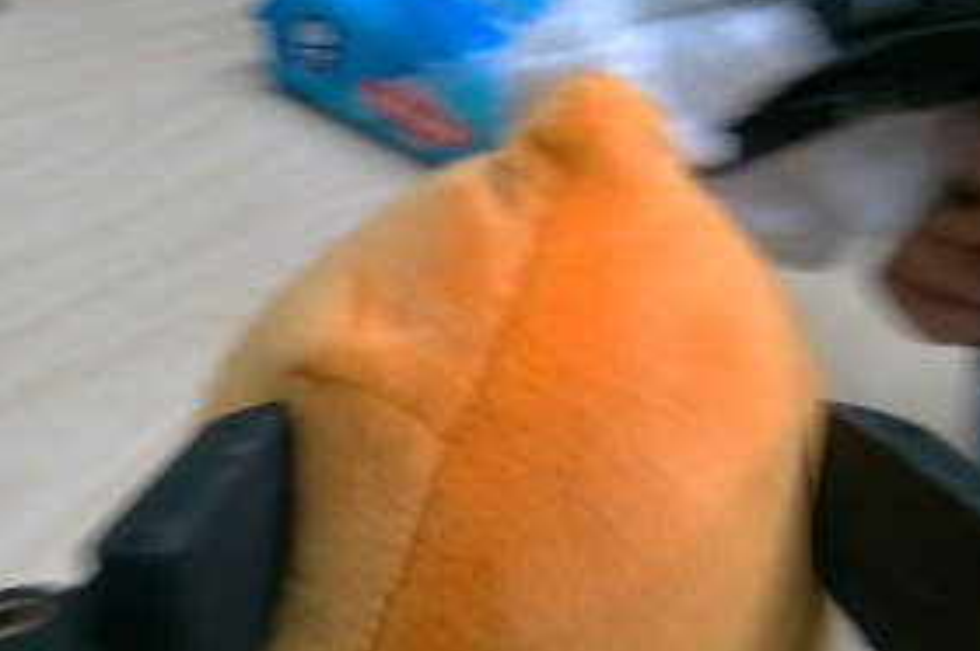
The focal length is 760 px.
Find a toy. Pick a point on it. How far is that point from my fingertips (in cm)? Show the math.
Where the fingertips would meet: pixel (551, 450), depth ≈ 11.4 cm
Toy: pixel (551, 467), depth ≈ 8.3 cm
Ahead = object depth - fingertip depth = 8.3 - 11.4 = -3.1 cm
Right of the fingertips ≈ -0.3 cm
Down from the fingertips ≈ 0.0 cm
Straight-line distance = √(ahead² + right² + down²) = √((-3.1)² + (-0.3)² + 0.0²) = 3.1 cm
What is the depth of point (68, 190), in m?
0.289
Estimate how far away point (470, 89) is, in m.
0.324
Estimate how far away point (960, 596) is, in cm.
7.3
